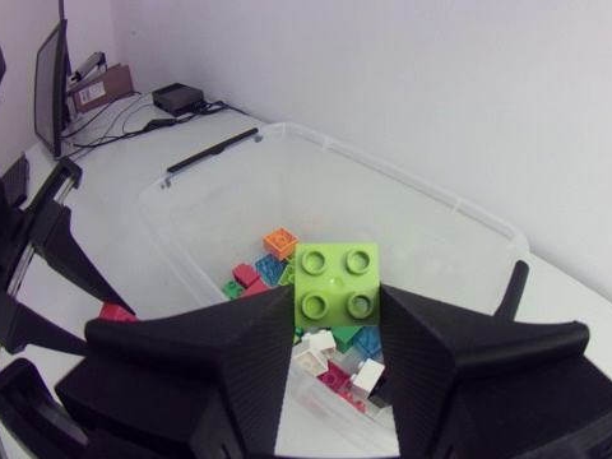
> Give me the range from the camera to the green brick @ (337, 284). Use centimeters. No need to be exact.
It's 10 centimeters away.
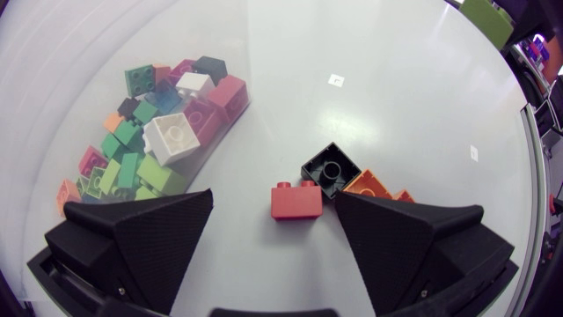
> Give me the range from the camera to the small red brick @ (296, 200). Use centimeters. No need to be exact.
It's 12 centimeters away.
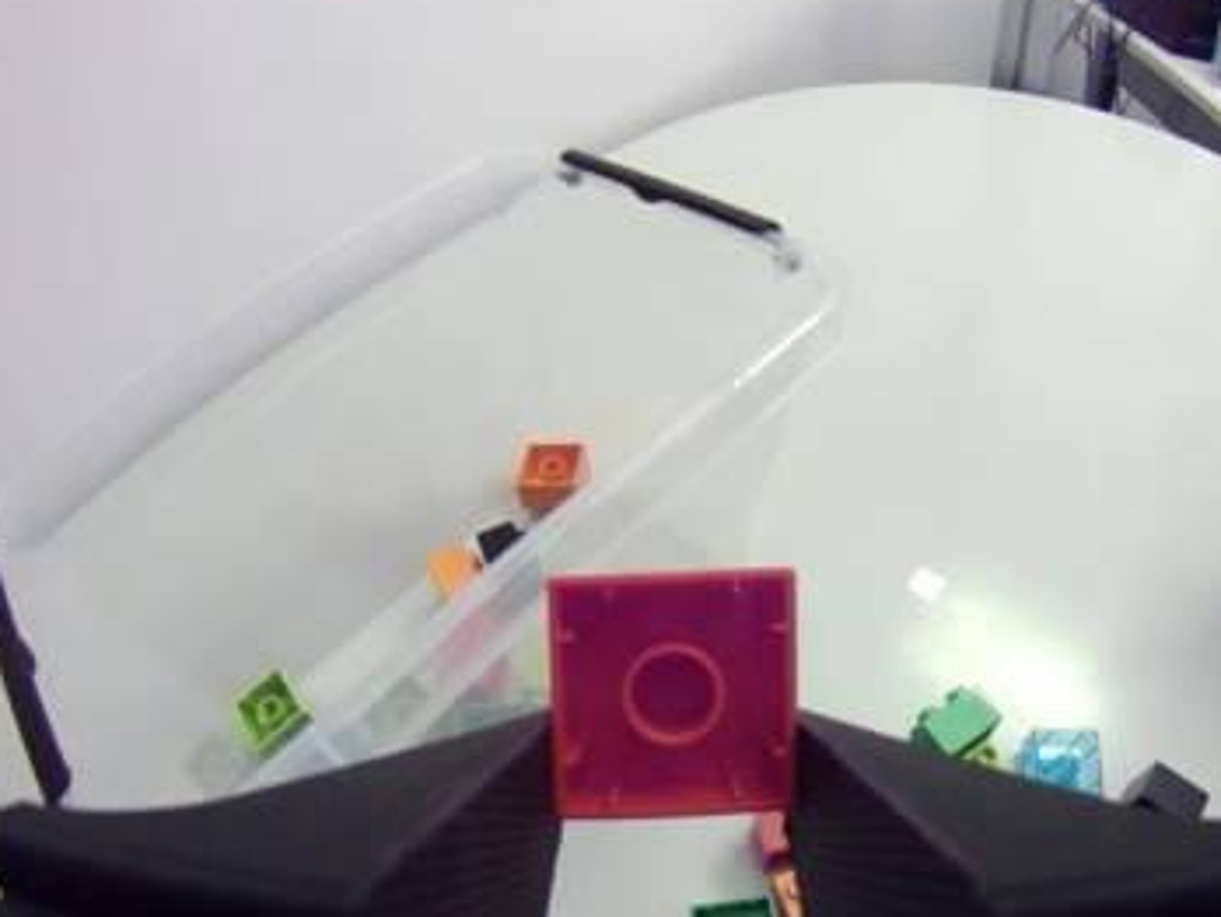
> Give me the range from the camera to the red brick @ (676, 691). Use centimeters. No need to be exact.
It's 10 centimeters away.
